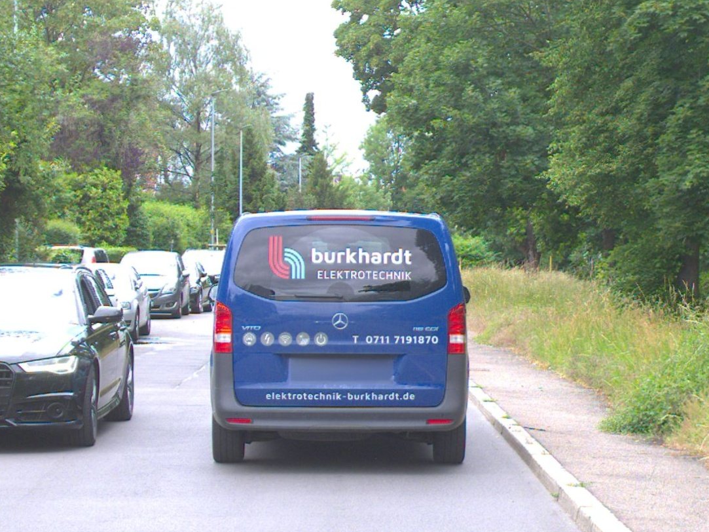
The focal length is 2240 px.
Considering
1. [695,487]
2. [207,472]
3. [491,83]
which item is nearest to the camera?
[695,487]

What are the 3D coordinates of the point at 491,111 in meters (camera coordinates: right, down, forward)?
(3.32, -3.71, 54.24)

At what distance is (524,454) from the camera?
17693mm

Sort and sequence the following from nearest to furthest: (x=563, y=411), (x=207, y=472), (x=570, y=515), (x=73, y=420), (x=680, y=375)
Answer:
(x=570, y=515) < (x=207, y=472) < (x=73, y=420) < (x=680, y=375) < (x=563, y=411)

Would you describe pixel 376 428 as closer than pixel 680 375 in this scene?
Yes

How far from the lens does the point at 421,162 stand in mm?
55744

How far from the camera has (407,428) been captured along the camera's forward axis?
15.3 m

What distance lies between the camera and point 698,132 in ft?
118

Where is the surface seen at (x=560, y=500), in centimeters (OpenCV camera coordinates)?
(132, 150, 1440)

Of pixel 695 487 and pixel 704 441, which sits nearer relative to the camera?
pixel 695 487

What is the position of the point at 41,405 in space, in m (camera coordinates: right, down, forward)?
(-2.45, 1.08, 17.58)

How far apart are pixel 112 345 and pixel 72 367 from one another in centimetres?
85

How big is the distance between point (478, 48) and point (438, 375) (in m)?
39.7

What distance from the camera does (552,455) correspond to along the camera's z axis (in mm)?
16743

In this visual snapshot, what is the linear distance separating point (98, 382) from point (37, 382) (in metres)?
0.52

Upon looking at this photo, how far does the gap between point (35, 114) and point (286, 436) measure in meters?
25.2

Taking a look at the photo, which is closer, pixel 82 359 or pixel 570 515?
pixel 570 515

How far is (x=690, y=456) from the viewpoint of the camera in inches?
675

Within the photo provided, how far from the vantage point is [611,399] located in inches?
952

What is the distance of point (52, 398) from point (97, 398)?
365 millimetres

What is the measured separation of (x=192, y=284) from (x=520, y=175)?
27.4 ft

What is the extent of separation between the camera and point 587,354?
28292 millimetres

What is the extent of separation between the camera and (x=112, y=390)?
59.7 feet
